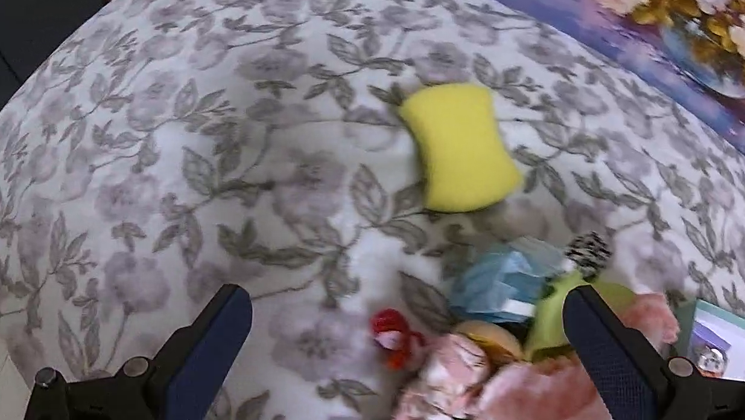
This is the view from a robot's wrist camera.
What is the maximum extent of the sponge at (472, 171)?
4.0 inches.

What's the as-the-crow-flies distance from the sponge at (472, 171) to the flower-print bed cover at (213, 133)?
8.8 inches.

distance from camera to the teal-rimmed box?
9.4 inches.

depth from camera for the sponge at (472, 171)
10.6 inches.

